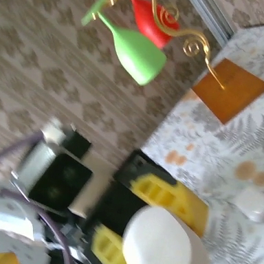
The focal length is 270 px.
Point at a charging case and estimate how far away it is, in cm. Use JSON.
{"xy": [254, 203], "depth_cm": 41.2}
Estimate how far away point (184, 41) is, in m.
0.826
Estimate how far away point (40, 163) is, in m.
0.183
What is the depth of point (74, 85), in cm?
73.5
